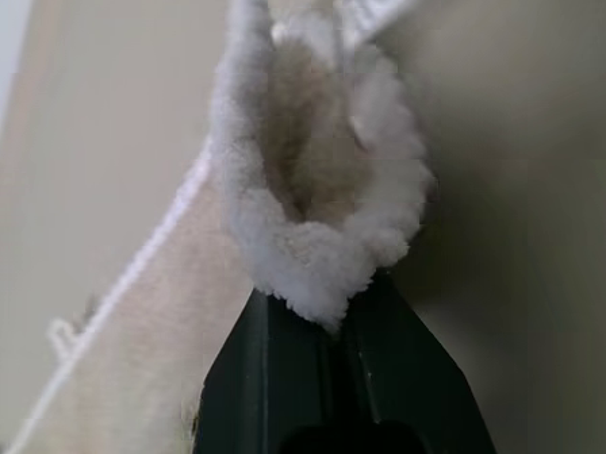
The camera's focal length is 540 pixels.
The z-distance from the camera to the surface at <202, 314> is 13.6 centimetres.
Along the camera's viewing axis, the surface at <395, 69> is 10.2 centimetres out.
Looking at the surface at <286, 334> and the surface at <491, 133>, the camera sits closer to the surface at <286, 334>.
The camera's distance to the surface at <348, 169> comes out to 9.7 centimetres.
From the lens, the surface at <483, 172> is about 9.1 centimetres away.
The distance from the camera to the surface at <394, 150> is 9.3 centimetres.
